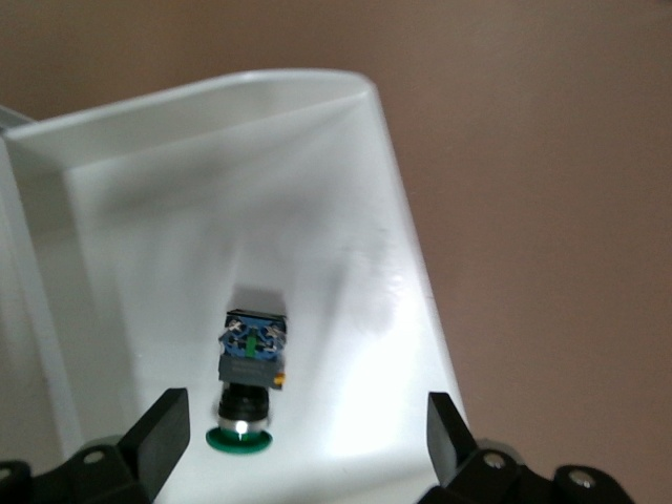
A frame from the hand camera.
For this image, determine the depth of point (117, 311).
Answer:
Point (117, 311) sits 10.6 in from the camera.
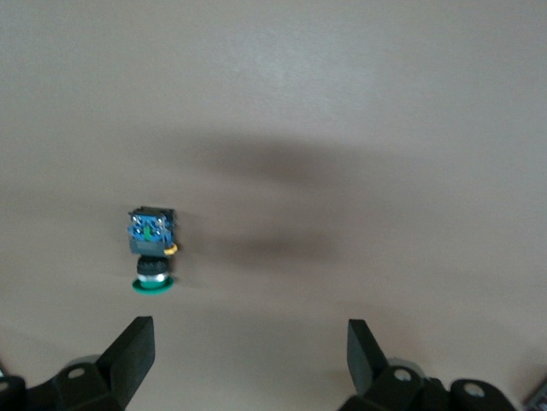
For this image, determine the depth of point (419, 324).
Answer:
Point (419, 324) sits 13.5 in from the camera.
